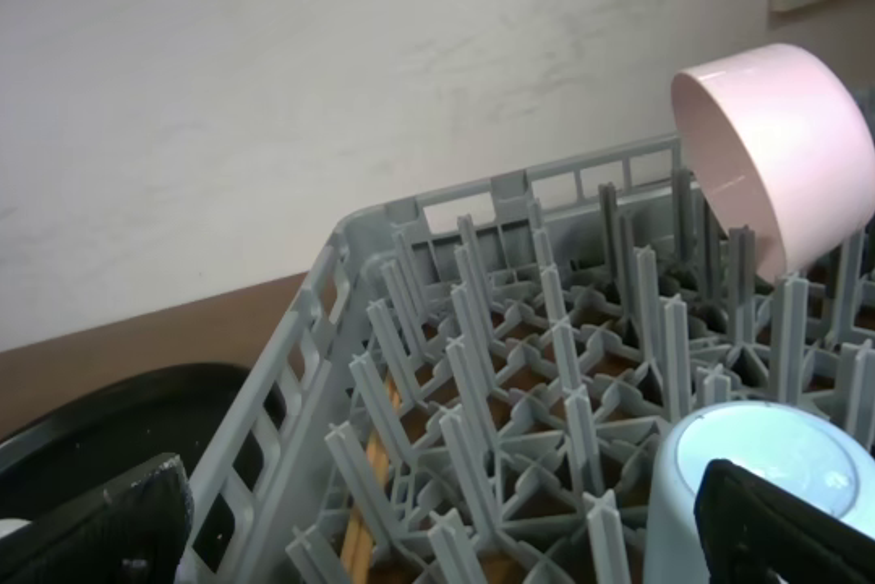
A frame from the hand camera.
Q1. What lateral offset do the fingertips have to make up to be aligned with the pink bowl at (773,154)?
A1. right by 5.6 inches

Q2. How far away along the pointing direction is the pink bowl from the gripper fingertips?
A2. ~6.0 inches

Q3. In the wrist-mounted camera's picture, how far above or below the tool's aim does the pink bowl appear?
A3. up by 1.2 inches

